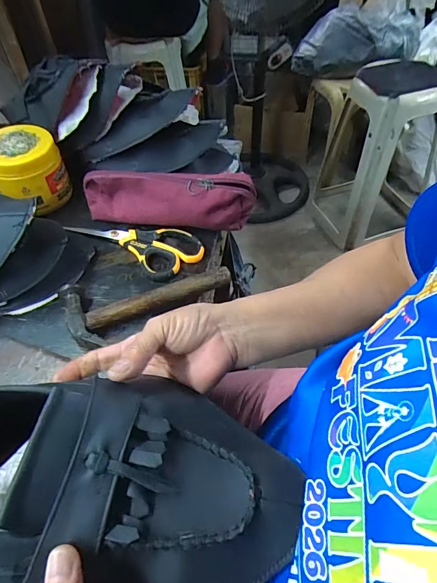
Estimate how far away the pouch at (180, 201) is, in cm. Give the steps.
Edge pixels: (85, 198), (255, 201)
Actual size parallel to the image plane ≈ 22.7 cm
Size in pixels = √((255 - 85)² + (201 - 198)²) = 170 px
Focal length ≈ 390 px
Distance from the camera = focal length · actual size / size in pixels = 390 · 22.7 / 170 = 52.1 cm
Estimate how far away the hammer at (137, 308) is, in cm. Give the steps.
Edge pixels: (64, 307), (229, 286)
Actual size parallel to the image plane ≈ 19.2 cm
Size in pixels = √((229 - 64)² + (307 - 286)²) = 166 px
Distance from the camera = focal length · actual size / size in pixels = 390 · 19.2 / 166 = 45.1 cm
